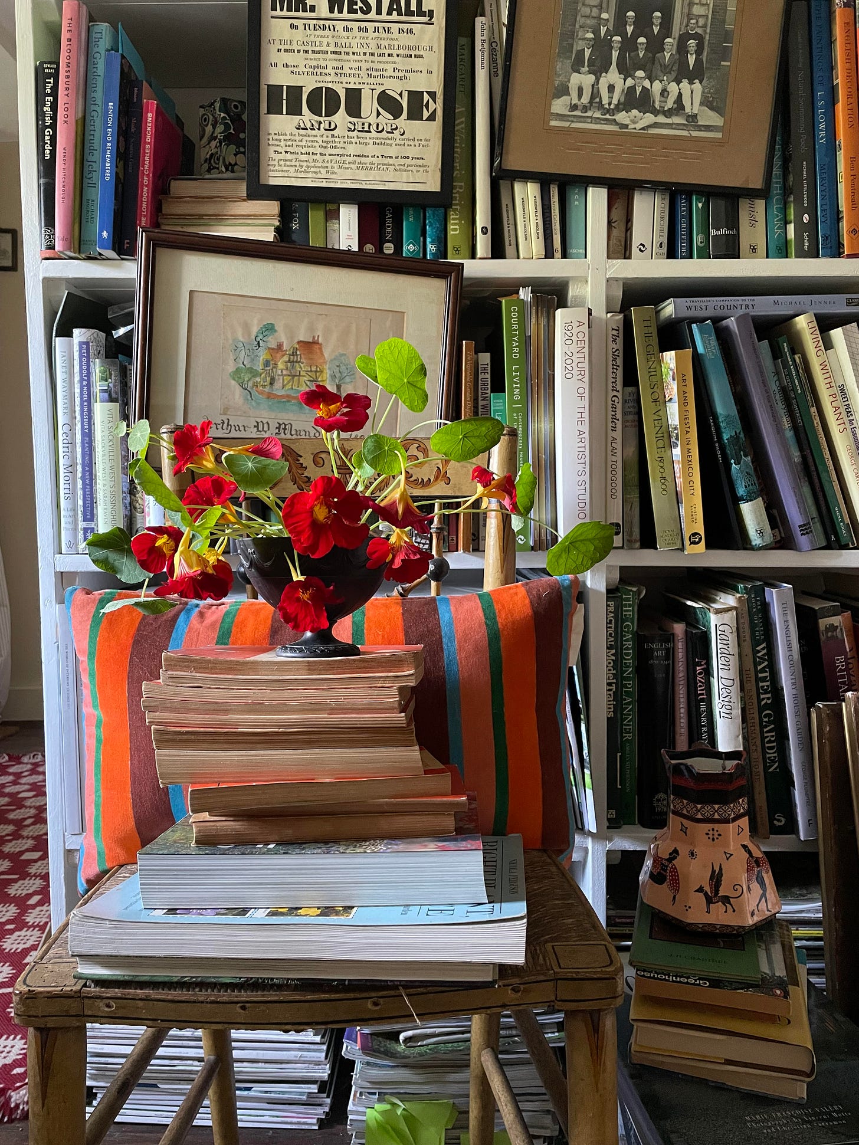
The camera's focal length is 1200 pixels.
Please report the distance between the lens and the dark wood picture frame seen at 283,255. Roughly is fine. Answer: 4 feet
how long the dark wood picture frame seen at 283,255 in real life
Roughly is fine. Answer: 1 foot
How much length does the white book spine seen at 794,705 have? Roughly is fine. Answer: 1 foot
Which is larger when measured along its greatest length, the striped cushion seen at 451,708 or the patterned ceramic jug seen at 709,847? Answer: the striped cushion
